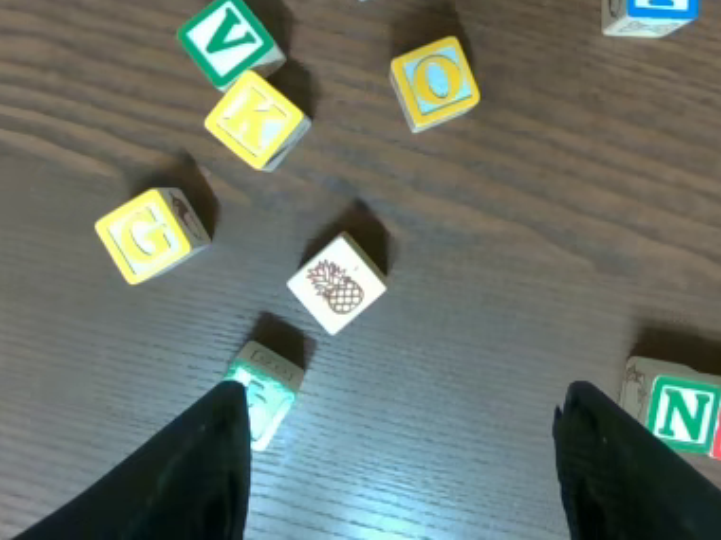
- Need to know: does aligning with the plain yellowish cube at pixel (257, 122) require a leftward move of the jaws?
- yes
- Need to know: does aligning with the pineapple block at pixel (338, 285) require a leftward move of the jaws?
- yes
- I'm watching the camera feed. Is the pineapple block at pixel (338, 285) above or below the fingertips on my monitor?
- The pineapple block at pixel (338, 285) appears above the fingertips in the photo.
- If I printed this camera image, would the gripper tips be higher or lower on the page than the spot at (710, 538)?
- In the camera image, the gripper tips appear higher than the spot at (710, 538).
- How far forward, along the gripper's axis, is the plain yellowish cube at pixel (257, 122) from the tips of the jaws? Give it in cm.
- That'd be 16.8 centimetres.
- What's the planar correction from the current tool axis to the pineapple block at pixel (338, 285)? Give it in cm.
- You'd move 2.4 centimetres left and 7.0 centimetres down.
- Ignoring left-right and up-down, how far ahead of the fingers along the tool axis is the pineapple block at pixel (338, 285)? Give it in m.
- 0.140 metres more.
